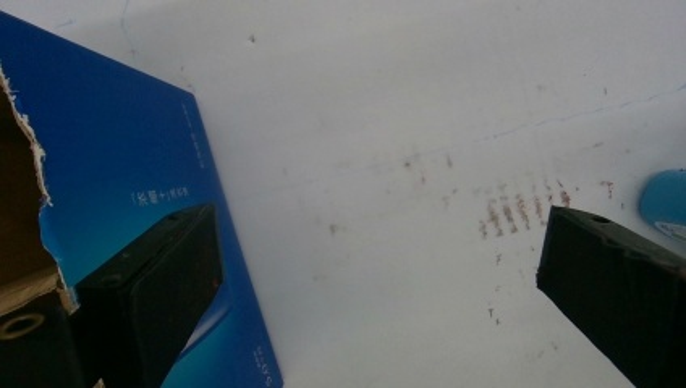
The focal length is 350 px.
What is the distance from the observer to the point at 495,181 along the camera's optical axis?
0.881ft

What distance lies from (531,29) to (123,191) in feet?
0.93

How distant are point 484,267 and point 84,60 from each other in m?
0.28

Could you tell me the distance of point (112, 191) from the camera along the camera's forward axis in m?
0.15

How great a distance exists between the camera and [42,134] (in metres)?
0.12

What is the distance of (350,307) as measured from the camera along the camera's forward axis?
284 mm

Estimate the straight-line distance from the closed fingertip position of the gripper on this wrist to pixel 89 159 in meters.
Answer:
0.12

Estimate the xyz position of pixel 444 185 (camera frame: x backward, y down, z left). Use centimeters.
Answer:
(-27.0, -0.7, -7.7)

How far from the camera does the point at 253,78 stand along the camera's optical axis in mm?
265

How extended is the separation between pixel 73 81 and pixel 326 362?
0.842ft

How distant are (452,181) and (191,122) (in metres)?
0.20

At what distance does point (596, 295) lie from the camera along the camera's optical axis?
7.2 centimetres

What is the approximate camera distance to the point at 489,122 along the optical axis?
0.864 ft

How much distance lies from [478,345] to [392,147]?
0.17m

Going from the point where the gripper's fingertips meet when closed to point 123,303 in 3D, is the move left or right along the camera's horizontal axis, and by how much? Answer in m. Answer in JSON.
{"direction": "left", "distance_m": 0.046}

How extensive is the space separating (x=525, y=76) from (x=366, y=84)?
118 mm

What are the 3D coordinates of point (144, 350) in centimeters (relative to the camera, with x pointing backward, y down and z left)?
(-6.3, 2.8, 3.6)

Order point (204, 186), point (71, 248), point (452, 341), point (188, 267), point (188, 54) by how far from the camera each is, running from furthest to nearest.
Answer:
1. point (452, 341)
2. point (188, 54)
3. point (204, 186)
4. point (71, 248)
5. point (188, 267)

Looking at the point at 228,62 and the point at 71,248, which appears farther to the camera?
the point at 228,62

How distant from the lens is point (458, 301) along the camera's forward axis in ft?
0.92

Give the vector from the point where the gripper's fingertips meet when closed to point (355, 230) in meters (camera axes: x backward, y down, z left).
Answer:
(-0.163, 0.021, 0.000)

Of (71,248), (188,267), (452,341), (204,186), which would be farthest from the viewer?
(452,341)

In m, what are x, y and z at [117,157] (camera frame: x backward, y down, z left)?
(-0.157, -0.017, 0.102)

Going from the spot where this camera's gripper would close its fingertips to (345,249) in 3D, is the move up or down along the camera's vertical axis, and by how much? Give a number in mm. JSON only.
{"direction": "down", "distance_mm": 36}

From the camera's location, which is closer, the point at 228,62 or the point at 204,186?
the point at 204,186

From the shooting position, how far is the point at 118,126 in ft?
0.54

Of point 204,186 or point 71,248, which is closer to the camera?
point 71,248
